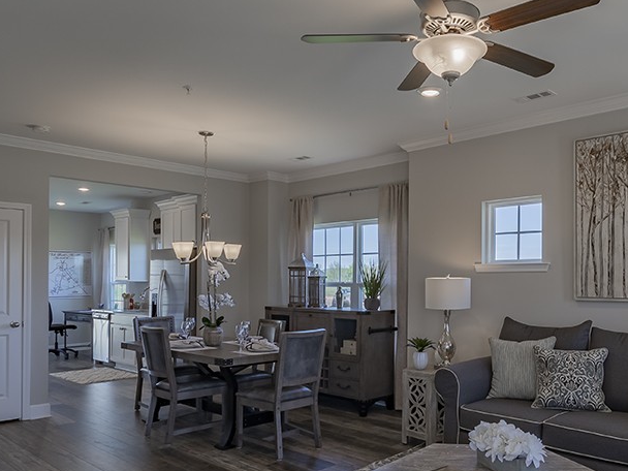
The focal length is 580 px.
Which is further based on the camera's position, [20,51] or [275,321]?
[275,321]

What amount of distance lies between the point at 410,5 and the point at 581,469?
237cm

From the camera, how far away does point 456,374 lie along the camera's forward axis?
3.87 meters

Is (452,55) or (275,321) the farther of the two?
(275,321)

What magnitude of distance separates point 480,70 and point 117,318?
23.4 feet

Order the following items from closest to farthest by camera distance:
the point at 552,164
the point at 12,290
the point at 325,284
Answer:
the point at 552,164
the point at 12,290
the point at 325,284

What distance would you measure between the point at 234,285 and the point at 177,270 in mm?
1157

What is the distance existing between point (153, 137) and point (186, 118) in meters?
0.83

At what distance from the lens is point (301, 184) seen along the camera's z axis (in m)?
7.28

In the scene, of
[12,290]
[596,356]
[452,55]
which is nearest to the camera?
[452,55]

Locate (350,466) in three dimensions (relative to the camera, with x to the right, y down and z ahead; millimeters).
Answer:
(272, 1683, 4039)

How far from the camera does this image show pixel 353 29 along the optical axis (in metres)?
3.20

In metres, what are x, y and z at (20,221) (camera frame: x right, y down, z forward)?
(-2.73, -0.10, 5.78)

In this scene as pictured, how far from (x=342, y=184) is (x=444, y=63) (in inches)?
171

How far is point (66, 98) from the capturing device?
178 inches

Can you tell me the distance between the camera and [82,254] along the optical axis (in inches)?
442

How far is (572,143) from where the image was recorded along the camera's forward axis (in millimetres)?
4385

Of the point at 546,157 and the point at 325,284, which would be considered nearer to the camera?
the point at 546,157

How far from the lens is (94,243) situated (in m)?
11.3

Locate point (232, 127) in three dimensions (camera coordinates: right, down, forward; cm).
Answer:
(-68, -92, 524)

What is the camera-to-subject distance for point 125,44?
3.52 metres

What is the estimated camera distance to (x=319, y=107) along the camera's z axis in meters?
4.61

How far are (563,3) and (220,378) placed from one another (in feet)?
12.9
